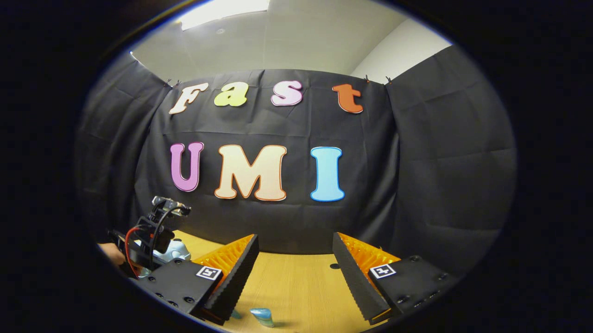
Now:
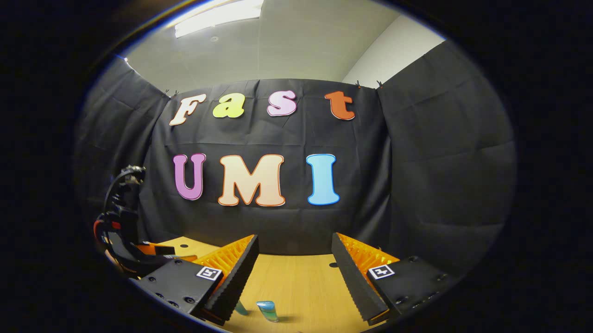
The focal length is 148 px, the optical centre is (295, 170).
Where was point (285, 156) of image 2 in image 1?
[288, 147]
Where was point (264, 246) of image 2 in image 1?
[263, 244]
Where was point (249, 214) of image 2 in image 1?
[247, 209]
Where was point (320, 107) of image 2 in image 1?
[327, 99]
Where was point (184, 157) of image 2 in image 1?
[181, 146]
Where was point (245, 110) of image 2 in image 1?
[248, 99]
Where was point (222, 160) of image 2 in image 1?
[221, 149]
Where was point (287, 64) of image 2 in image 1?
[294, 57]
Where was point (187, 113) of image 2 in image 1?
[187, 101]
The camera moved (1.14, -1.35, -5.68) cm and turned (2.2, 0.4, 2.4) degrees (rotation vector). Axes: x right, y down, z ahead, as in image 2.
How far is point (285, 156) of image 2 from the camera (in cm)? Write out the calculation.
In image 1: (288, 147)
Lens distortion: small
With the camera's turn undone = (288, 147) rotated by (-2.2, -0.4, -2.4) degrees = (286, 153)
Disparity in y = 153 − 156 = -3 px, too small to triangulate
Depth ≈ 85.2 cm
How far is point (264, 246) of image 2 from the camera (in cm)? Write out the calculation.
In image 1: (263, 244)
Lens distortion: too large to triangulate
Depth ≈ 73.7 cm
